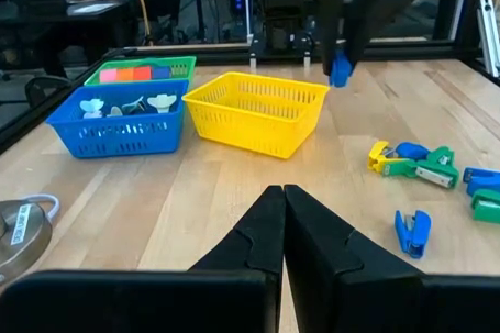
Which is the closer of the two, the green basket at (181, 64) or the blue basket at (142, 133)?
The blue basket.
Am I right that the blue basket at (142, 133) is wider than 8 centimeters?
Yes.
